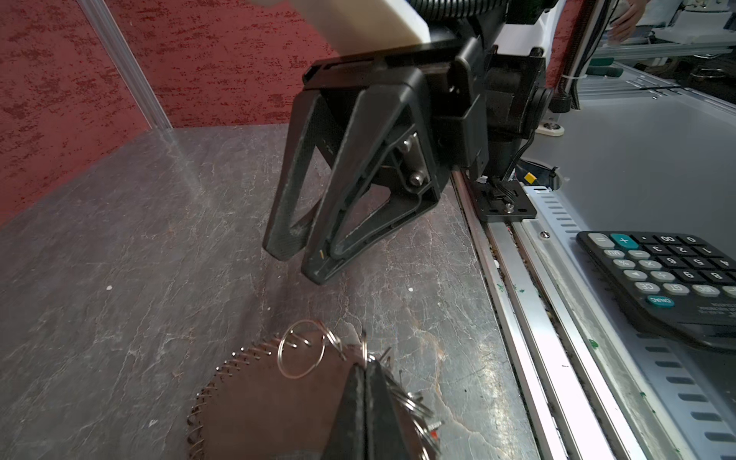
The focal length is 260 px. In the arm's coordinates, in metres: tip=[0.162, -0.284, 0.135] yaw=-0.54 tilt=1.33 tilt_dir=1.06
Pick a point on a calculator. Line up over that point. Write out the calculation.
Calculator: pixel (671, 275)
Going straight down, the gripper lands at: (379, 459)
Error right in the picture ≈ 0.264 m
Error up in the picture ≈ 0.107 m
Picture right, in the arm's axes = (cos(yaw), sin(yaw)) = (cos(-0.54), sin(-0.54)) = (0.858, -0.514)
Picture up, in the arm's axes = (-sin(yaw), cos(yaw)) = (0.514, 0.858)
Move = error right × picture right + error up × picture up = 0.264 × (0.858, -0.514) + 0.107 × (0.514, 0.858) = (0.282, -0.044) m
Goal = tip + move = (0.162, -0.284) + (0.282, -0.044) = (0.444, -0.328) m
Distance to move = √(0.282² + (-0.044)²) = 0.285 m
Already lined up (within 0.02 m)? 0.285 ≥ 0.02, so no
